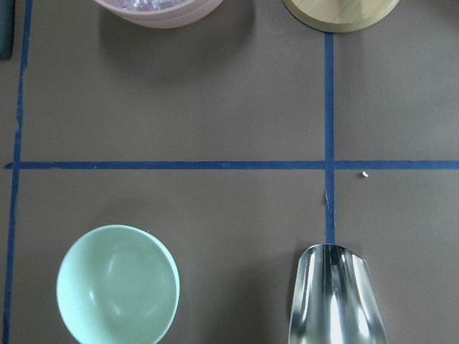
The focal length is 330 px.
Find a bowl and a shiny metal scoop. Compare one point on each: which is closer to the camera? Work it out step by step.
Bowl: at (118, 288), depth ~ 39.7 cm
Shiny metal scoop: at (335, 309), depth ~ 34.2 cm
Depths: 34.2 < 39.7
Closer: shiny metal scoop
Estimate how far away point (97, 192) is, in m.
0.417
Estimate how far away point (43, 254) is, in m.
0.421
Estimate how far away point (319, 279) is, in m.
0.352
